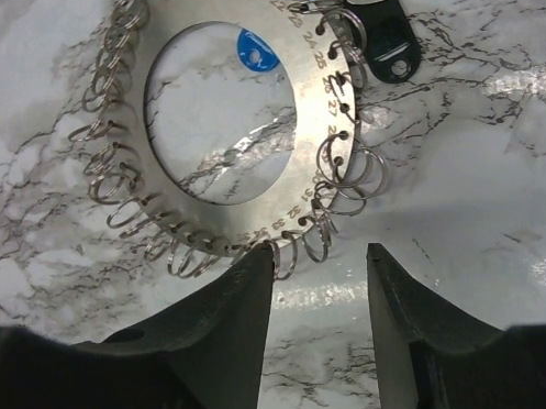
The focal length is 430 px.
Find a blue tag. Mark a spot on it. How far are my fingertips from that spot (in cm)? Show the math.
Where the fingertips would meet: pixel (318, 254), depth ≈ 14.9 cm
Blue tag: pixel (256, 54), depth ≈ 19.9 cm
Forward = object depth − fingertip depth = 19.9 − 14.9 = 5.0 cm
Right of the fingertips ≈ -3.1 cm
Down from the fingertips ≈ -8.6 cm
Total distance = √(forward² + right² + down²) = √(5.0² + (-3.1)² + (-8.6)²) = 10.4 cm
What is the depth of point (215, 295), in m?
0.10
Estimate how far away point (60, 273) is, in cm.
26.4
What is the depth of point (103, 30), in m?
0.22
